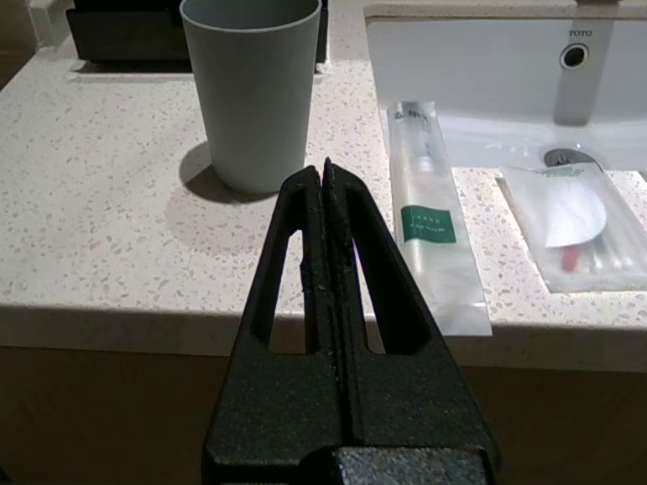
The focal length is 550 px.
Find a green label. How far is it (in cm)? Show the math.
Position in the image: (427, 223)
Edges: (402, 224), (452, 224)
Span in pixels = 452 - 402 = 50 px
Actual span: about 2.9 cm
Depth = focal length * actual span / span in pixels = 550 * 2.9 / 50 = 31.9 cm
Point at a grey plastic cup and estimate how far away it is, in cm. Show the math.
Position in the image: (255, 112)
Edges: (194, 80), (310, 91)
Span in pixels = sqrt((310 - 194)^2 + (91 - 80)^2) = 117 px
Actual span: about 6.6 cm
Depth = focal length * actual span / span in pixels = 550 * 6.6 / 117 = 31.0 cm
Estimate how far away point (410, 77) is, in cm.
61.5
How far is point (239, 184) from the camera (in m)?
0.345
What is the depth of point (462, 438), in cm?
7.1
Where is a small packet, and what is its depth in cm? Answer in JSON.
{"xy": [595, 254], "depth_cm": 29.7}
